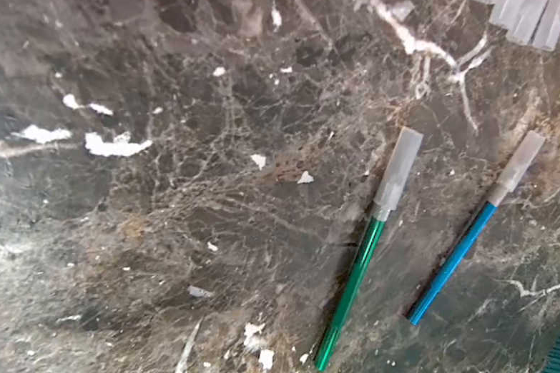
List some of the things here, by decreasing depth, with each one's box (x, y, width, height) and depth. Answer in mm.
blue pen: [408, 131, 137, 194]; 323 mm
translucent plastic cap: [488, 131, 57, 75]; 323 mm
translucent plastic cap: [373, 126, 50, 94]; 252 mm
green pen: [315, 127, 108, 244]; 251 mm

